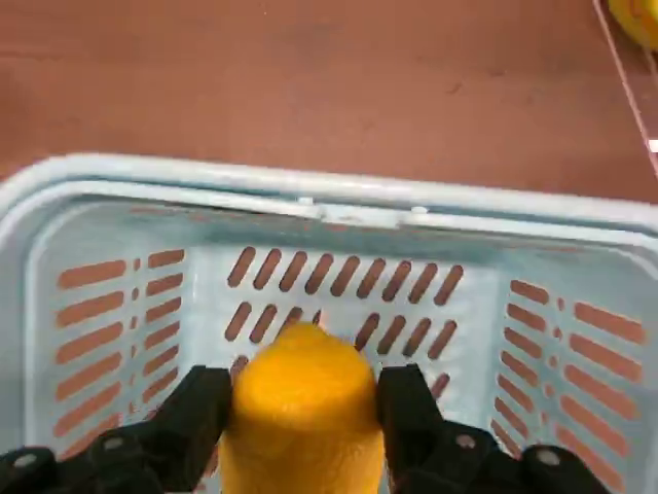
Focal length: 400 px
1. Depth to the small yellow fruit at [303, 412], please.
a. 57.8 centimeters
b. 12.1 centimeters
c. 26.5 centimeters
b. 12.1 centimeters
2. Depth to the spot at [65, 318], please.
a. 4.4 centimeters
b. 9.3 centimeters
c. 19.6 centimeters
c. 19.6 centimeters
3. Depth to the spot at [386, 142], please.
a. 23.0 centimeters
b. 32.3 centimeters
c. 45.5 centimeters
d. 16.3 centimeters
b. 32.3 centimeters
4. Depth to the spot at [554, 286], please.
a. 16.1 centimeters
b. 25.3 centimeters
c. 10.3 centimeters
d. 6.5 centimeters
b. 25.3 centimeters
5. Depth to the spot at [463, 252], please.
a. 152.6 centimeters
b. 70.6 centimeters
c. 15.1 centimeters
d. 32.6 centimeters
d. 32.6 centimeters
